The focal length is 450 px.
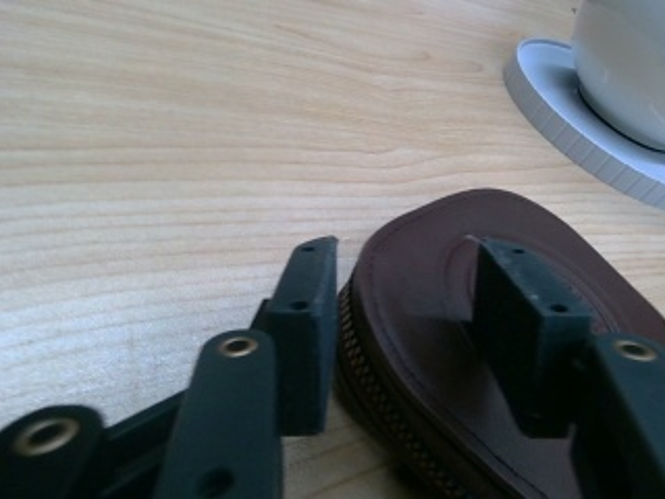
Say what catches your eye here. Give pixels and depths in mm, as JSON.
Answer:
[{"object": "brown zip pouch", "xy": [422, 364], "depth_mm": 100}]

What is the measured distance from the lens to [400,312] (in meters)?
0.11

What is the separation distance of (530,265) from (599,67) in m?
0.23

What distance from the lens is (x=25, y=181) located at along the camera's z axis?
13.4 centimetres

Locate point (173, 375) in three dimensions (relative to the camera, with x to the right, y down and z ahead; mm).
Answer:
(-39, 31, 113)

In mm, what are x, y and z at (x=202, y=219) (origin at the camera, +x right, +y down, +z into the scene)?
(-41, -10, 145)

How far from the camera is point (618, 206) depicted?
0.24 metres

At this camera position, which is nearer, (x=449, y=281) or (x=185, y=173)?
(x=449, y=281)

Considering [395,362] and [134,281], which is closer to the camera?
[395,362]

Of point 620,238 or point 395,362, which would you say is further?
point 620,238

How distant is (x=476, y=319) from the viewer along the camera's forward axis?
0.338 ft

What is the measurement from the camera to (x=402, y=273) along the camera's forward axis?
0.376ft

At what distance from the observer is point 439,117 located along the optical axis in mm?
234

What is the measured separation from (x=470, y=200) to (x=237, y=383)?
4.29 inches

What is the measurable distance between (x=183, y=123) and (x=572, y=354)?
151mm

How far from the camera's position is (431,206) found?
5.39 inches

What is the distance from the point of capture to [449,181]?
20.1 centimetres

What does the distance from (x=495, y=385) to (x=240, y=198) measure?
0.10 meters
